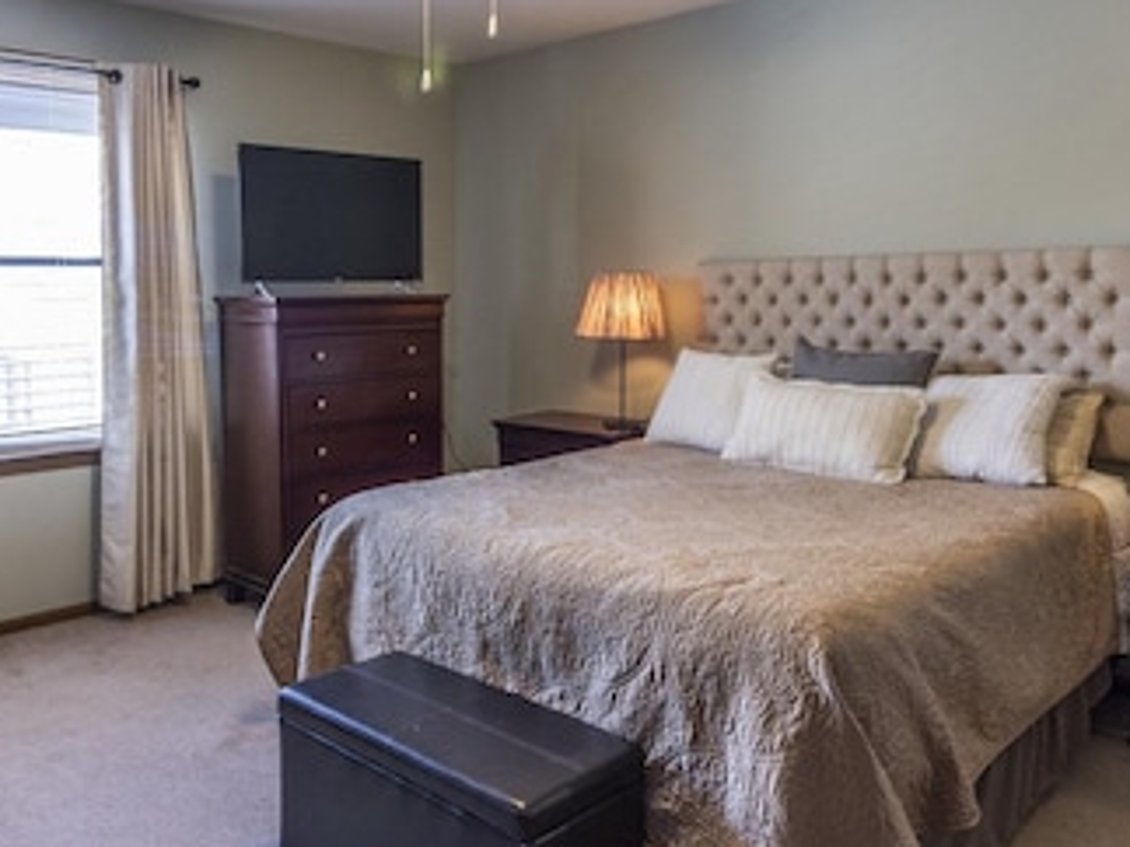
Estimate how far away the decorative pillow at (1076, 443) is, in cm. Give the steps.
Opposite edges: (1085, 388), (1060, 486)
Actual size ≈ 31.6 cm
Size in the image = √((1085 - 1060)² + (486 - 388)²) = 101 px
Focal length ≈ 1050 px
Depth = focal length × actual size / size in the image = 1050 × 31.6 / 101 = 328.5 cm
